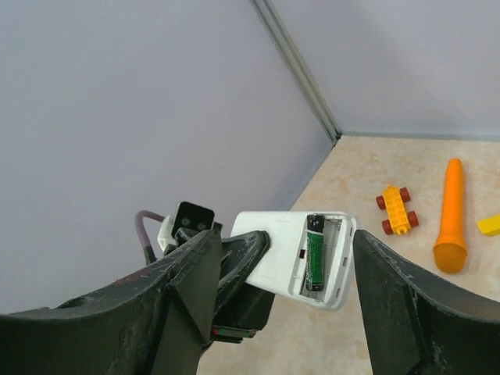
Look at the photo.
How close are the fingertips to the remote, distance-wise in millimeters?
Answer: around 64 mm
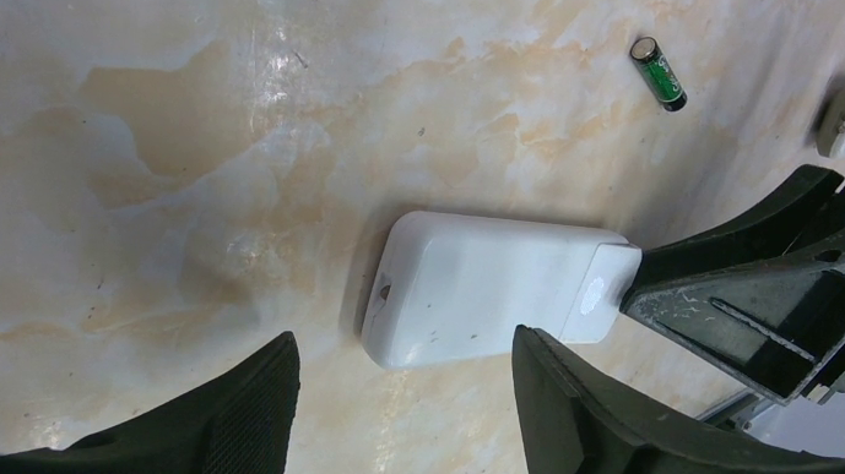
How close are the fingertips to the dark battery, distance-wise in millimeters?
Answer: around 152 mm
